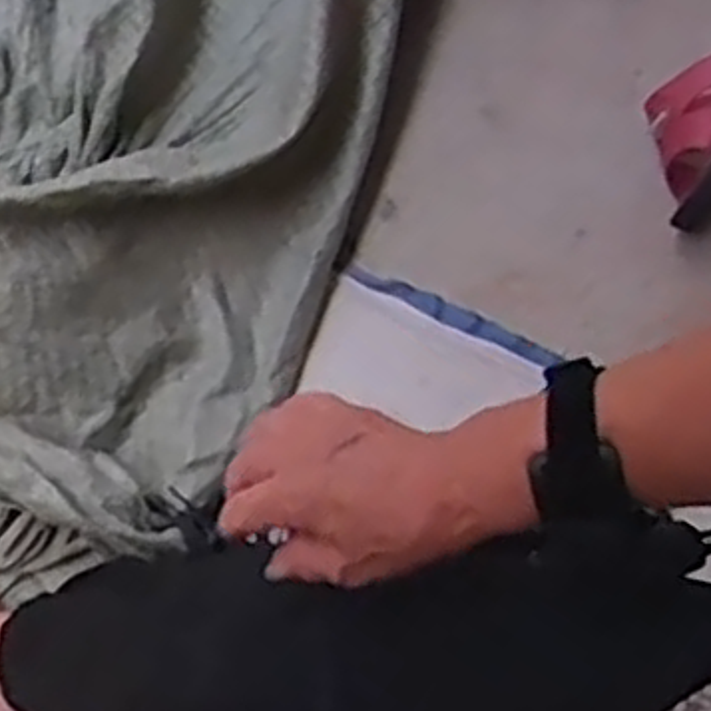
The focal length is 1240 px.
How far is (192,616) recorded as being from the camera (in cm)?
64.8

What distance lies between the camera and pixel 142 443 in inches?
40.30

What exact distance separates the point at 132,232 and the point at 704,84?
1.722ft

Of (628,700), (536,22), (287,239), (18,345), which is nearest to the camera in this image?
(628,700)

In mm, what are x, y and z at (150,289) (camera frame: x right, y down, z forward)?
(-168, -54, 1020)

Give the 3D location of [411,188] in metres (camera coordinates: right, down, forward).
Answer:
(0.051, -0.155, 1.140)

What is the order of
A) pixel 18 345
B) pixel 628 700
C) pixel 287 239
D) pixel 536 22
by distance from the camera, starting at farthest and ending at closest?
pixel 536 22 → pixel 287 239 → pixel 18 345 → pixel 628 700

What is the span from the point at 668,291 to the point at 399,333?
242 millimetres

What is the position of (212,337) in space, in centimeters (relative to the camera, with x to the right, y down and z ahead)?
(-12.0, -1.5, 104.8)

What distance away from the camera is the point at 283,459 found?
555mm

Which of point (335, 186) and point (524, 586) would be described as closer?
point (524, 586)

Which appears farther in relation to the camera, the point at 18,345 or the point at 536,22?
the point at 536,22

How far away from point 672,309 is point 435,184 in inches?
9.53

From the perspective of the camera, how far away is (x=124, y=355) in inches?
39.40

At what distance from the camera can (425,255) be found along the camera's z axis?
112.7 centimetres

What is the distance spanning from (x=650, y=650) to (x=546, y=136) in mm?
700

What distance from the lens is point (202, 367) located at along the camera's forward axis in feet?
3.421

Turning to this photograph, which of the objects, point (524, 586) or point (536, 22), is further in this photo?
point (536, 22)

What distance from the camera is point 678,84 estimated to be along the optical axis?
1.115 m

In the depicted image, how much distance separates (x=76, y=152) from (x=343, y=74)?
243mm

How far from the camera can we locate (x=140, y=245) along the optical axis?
101.4 centimetres

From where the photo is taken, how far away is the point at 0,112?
1088 millimetres

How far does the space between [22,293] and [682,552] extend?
60.7 cm
